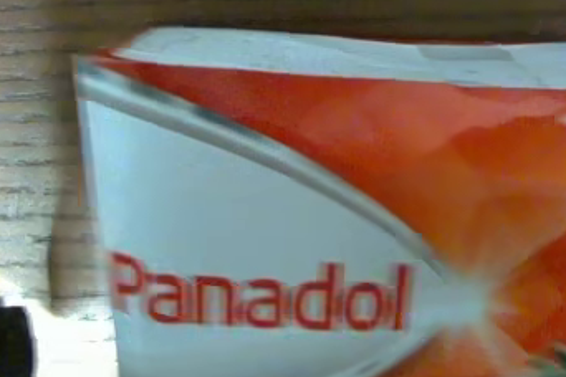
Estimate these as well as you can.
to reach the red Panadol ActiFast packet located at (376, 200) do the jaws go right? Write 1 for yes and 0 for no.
1

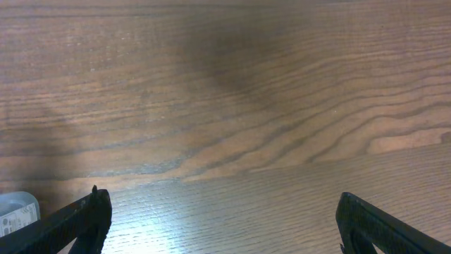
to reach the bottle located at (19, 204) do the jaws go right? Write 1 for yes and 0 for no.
0

